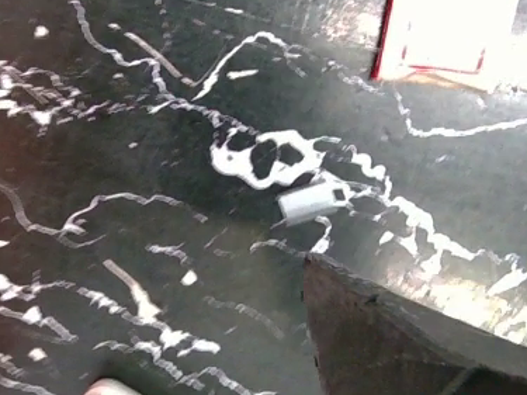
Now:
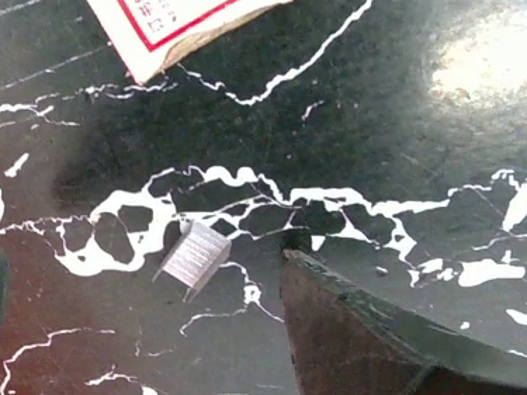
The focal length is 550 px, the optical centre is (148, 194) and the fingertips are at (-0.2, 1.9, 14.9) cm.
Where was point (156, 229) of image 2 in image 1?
[296, 170]
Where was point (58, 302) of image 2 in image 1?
[183, 177]
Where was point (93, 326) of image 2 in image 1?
[193, 208]
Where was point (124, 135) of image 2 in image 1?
[329, 101]
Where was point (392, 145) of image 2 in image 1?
[469, 205]
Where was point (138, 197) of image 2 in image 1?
[303, 143]
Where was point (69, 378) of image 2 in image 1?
[137, 236]
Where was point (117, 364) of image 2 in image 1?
[185, 245]
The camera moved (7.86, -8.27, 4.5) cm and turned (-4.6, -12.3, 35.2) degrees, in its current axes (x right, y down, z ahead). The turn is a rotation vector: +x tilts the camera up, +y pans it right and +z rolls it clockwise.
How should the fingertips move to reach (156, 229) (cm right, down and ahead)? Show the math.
Same point in image 1: (296, 170)
Lens distortion: small
Corrected for the turn = (296, 170) rotated by (4.6, 12.3, -35.2) degrees = (367, -2)
Parallax in y = -2 - 229 = -231 px
Pixels from centre = -2 - 194 = -196 px
Depth = (focal length · move down - pixels from centre · move ahead) / parallax = (550 · (-8.27) - (-196) · 4.5) / (-231) = (-4548.5 - (-882)) / (-231) = -3666.5 / (-231) = 15.9 cm
Right of the camera = (x - centre x) · depth / focal length = (156 - 148) · 15.9 / 550 = 0.2 cm
Down from the camera = (y - centre y) · depth / focal length = (229 - 194) · 15.9 / 550 = 1.0 cm
From the fingertips = (right, down, depth) - fingertips = (0.2, 1.0, 15.9) - (-0.2, 1.9, 14.9) = (0.4, -0.9, 1.0) cm
Would the fingertips close on that exact spot? maybe
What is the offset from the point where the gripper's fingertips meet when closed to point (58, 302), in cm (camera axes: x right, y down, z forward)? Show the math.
Same point in image 1: (183, 177)
Lens distortion: small
Corrected for the turn = (183, 177) rotated by (4.6, 12.3, -35.2) degrees = (267, 80)
Parallax in y = 80 - 302 = -222 px
Pixels from centre = 80 - 194 = -114 px
Depth = (focal length · move down - pixels from centre · move ahead) / parallax = (550 · (-8.27) - (-114) · 4.5) / (-222) = (-4548.5 - (-513)) / (-222) = -4035.5 / (-222) = 18.2 cm
Right of the camera = (x - centre x) · depth / focal length = (58 - 148) · 18.2 / 550 = -3.0 cm
Down from the camera = (y - centre y) · depth / focal length = (302 - 194) · 18.2 / 550 = 3.6 cm
From the fingertips = (right, down, depth) - fingertips = (-3.0, 3.6, 18.2) - (-0.2, 1.9, 14.9) = (-2.8, 1.7, 3.3) cm
Would the fingertips close on that exact spot? no
